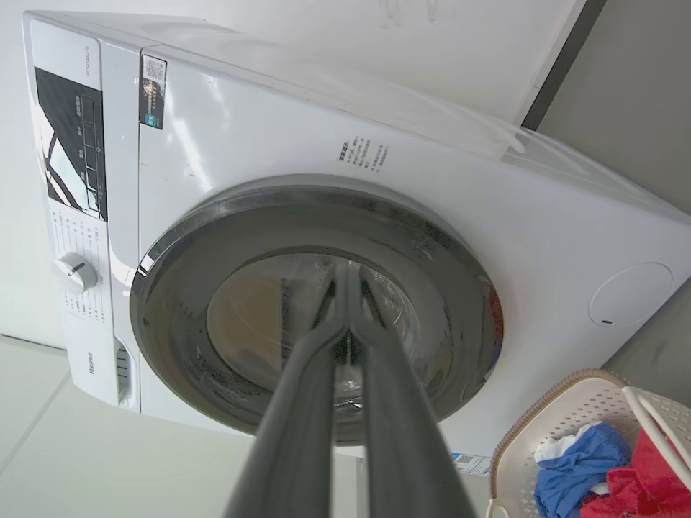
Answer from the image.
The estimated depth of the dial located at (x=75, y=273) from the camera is 45.3cm.
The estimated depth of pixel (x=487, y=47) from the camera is 81.9cm.
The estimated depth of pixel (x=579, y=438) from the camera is 49.2cm.
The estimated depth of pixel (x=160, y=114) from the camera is 34.6cm.
